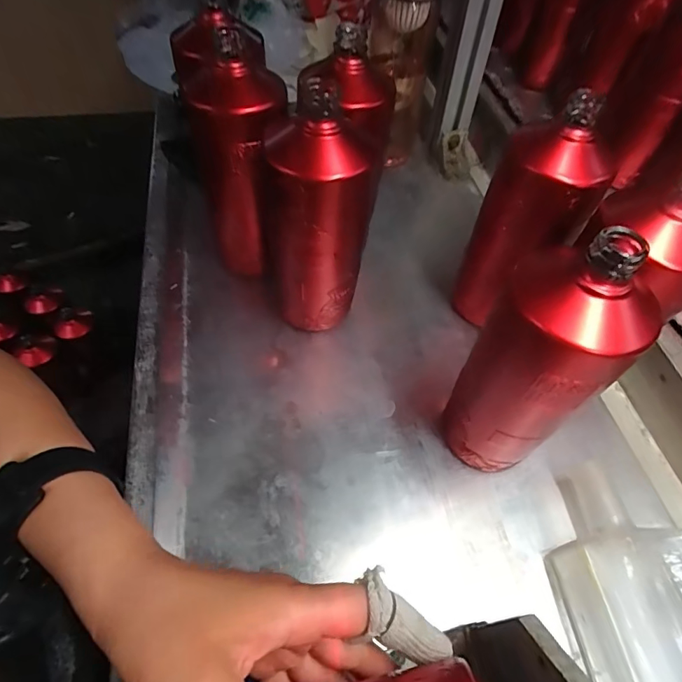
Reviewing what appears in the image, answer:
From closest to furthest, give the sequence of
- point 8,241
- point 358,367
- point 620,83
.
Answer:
point 358,367 < point 620,83 < point 8,241

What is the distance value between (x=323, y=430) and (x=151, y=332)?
191mm

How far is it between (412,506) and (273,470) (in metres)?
0.115

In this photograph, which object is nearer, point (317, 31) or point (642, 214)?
point (642, 214)

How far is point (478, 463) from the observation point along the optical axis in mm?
362

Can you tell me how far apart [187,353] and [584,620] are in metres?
0.371

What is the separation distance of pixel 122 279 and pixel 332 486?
56.62 inches

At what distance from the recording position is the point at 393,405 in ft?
1.330

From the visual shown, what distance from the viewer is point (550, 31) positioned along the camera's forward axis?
736 millimetres

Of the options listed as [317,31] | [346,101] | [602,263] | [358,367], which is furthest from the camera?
[317,31]

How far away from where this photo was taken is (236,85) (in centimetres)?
38.0

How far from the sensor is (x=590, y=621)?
0.953 feet

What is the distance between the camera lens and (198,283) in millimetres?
474

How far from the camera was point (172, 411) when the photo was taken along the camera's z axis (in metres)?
0.384

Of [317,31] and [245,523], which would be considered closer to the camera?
[245,523]

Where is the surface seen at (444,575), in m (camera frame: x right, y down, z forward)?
(0.076, 0.172, 0.330)

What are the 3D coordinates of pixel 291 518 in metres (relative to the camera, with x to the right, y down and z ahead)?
(-0.038, 0.136, 0.342)

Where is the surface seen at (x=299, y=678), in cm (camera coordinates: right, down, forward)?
(-2.1, 17.1, 22.7)

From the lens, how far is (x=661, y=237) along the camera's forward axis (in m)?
0.295

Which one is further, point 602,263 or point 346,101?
point 346,101

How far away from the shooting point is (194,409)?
389 mm

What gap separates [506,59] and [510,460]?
0.850m

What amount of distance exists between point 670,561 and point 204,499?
0.328m
